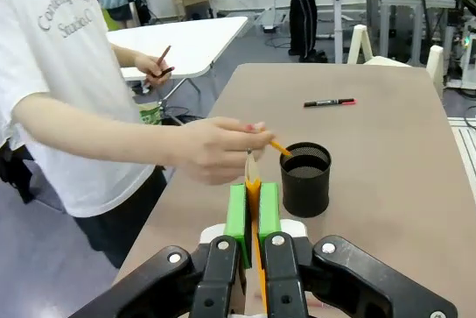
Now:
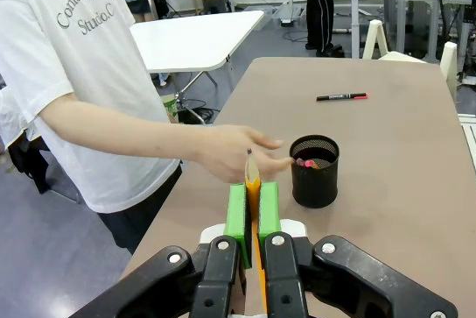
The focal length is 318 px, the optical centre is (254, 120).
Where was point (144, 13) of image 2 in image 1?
[126, 20]
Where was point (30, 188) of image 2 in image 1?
[14, 198]
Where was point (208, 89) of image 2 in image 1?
[191, 96]
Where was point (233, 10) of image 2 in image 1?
[215, 16]
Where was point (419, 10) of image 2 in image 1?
[402, 14]
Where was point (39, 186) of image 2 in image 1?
[24, 196]
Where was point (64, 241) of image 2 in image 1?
[49, 252]
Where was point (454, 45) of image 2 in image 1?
[440, 49]
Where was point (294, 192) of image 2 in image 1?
[285, 201]
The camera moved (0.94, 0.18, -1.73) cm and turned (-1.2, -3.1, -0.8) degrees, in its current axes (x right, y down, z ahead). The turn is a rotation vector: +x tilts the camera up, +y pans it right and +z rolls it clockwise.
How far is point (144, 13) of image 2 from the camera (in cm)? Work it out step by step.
In image 1: (126, 20)
Lens distortion: too large to triangulate
Depth ≈ 280.1 cm
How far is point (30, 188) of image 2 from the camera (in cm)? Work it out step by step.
In image 1: (14, 198)
Lens distortion: too large to triangulate
Depth ≈ 207.4 cm
